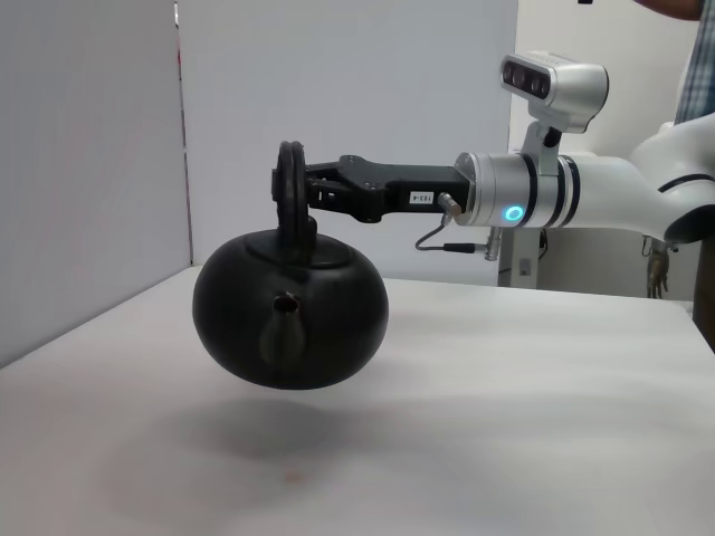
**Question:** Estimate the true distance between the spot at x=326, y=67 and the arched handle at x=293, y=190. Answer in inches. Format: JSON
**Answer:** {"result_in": 16.7}

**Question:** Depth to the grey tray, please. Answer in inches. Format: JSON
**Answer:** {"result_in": null}

